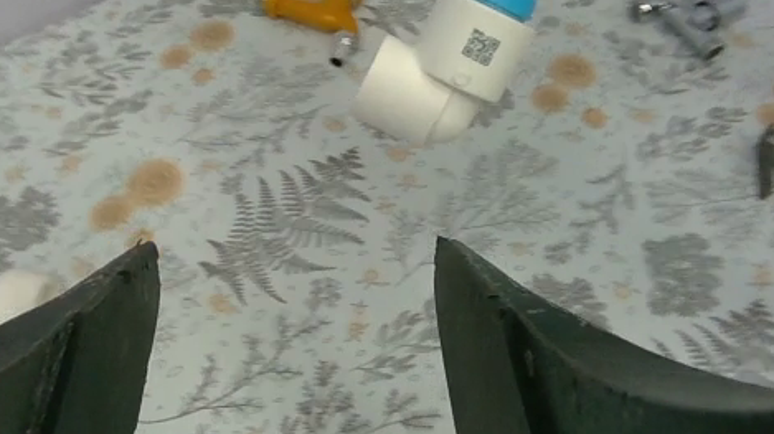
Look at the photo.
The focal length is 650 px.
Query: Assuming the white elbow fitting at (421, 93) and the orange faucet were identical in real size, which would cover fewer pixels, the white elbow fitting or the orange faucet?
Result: the orange faucet
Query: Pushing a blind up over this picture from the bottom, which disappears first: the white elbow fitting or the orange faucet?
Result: the white elbow fitting
